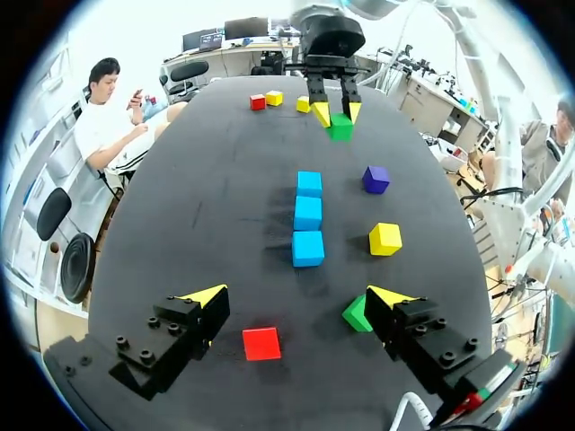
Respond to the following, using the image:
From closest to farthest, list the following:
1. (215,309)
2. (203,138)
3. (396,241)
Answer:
(215,309)
(396,241)
(203,138)

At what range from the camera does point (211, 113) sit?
38.1 centimetres

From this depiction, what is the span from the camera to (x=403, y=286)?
204 mm

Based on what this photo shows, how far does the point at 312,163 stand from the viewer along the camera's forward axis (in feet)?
0.986

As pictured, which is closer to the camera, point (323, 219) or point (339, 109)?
point (323, 219)

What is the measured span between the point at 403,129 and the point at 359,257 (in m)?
0.418

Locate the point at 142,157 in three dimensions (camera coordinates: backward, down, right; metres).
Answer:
(-0.736, -0.341, -0.840)

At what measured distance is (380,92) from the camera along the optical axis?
1.930 feet

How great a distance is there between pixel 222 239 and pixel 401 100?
2352mm

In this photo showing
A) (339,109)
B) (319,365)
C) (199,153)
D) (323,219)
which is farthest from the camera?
(339,109)

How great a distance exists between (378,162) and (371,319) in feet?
1.014

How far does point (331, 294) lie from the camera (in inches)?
7.73

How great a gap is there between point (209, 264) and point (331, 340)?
0.527 ft

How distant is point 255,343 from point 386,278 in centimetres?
16.8

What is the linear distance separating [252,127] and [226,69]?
261.0 cm

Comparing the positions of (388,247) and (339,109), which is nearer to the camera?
(388,247)

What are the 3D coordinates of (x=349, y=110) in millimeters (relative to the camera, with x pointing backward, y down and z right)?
(-233, -158, 76)

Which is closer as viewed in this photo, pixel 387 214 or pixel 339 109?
pixel 387 214

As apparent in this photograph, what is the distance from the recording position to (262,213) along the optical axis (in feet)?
0.800

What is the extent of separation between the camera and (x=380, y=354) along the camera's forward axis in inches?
6.25

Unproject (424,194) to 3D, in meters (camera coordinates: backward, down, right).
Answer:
(-0.294, -0.048, 0.240)

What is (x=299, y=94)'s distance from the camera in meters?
0.461

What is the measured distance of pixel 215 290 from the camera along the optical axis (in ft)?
0.302
